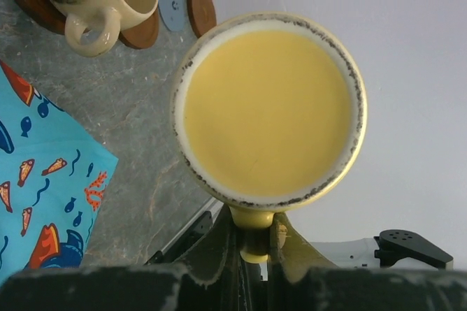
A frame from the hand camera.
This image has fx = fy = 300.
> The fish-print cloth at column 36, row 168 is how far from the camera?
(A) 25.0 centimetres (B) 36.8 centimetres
A
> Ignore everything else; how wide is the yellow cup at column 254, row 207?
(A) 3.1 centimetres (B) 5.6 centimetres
B
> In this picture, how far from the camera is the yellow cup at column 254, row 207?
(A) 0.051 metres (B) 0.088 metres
B
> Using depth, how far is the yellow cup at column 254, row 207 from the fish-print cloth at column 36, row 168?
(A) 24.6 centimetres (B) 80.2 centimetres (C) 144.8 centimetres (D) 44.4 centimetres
A
